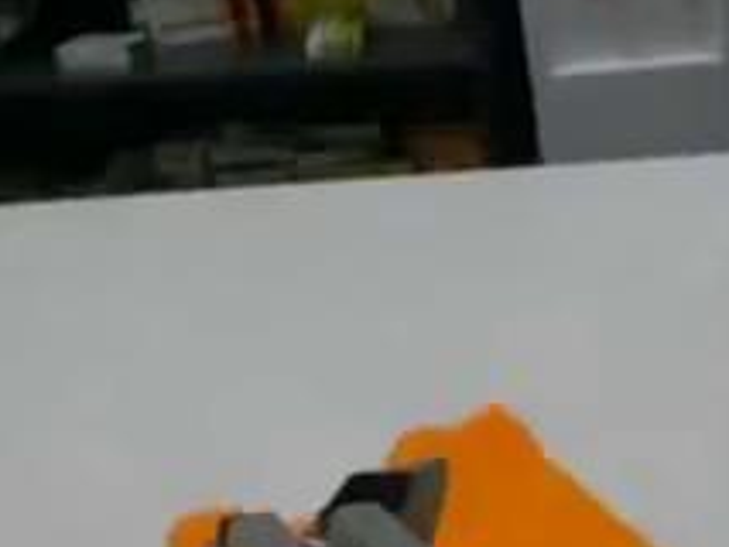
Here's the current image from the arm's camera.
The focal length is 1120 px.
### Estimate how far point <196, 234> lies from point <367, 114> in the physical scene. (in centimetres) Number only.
148.5

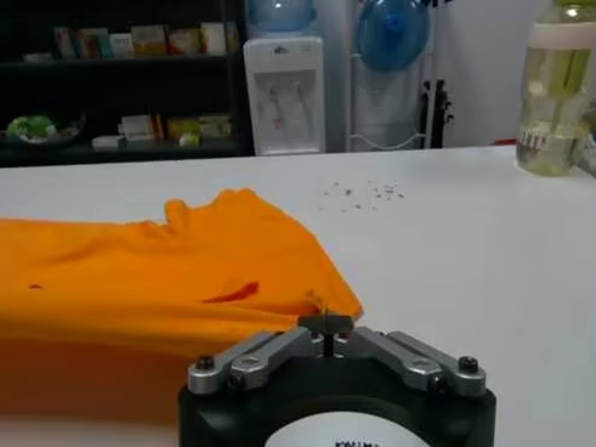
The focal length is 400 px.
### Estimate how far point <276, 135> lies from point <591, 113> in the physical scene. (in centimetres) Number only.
126.3

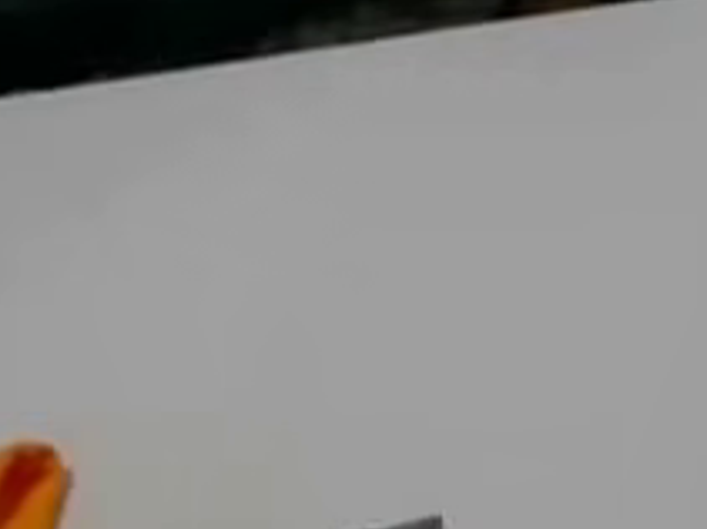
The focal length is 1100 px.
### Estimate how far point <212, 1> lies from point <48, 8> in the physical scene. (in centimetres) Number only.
30.3

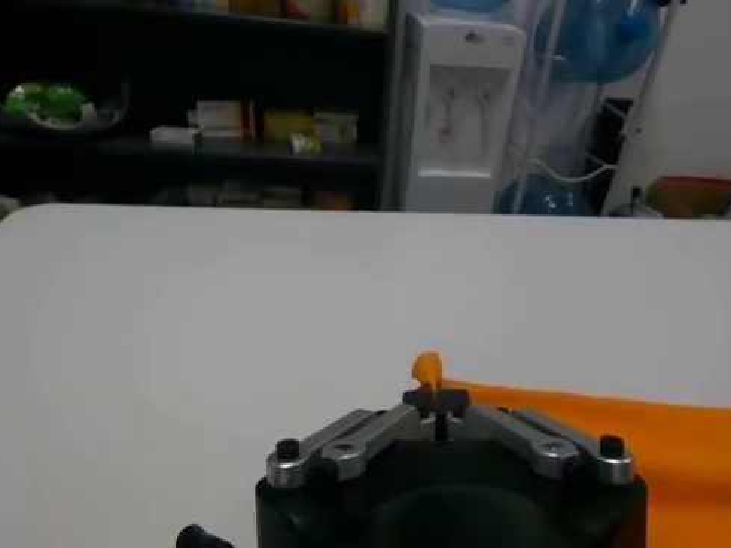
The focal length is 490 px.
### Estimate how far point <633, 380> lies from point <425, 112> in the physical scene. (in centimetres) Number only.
121.6

